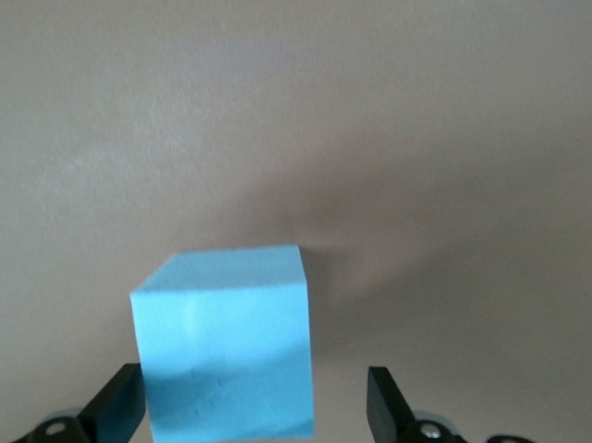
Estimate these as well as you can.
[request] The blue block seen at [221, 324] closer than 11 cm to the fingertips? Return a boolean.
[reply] True
